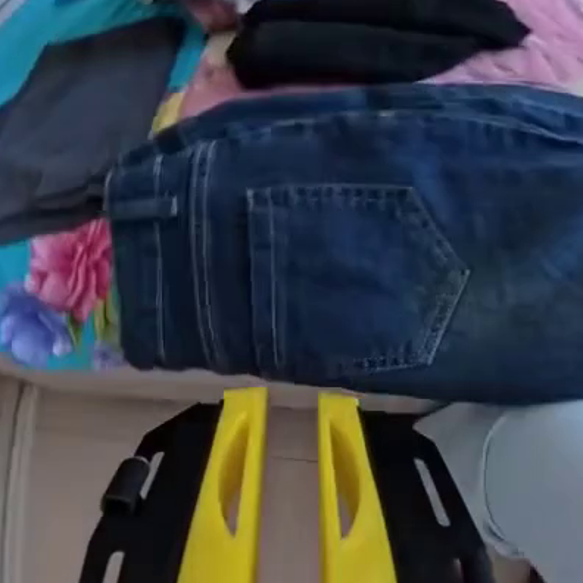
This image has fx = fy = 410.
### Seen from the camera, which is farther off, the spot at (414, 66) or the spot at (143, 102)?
It's the spot at (143, 102).

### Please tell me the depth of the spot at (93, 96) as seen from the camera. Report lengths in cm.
I'd estimate 42.6 centimetres.

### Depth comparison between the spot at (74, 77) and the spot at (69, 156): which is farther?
The more distant is the spot at (74, 77).

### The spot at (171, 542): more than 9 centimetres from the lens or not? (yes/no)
No.

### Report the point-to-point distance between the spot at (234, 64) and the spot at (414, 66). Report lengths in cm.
About 15.7 centimetres, straight-line.

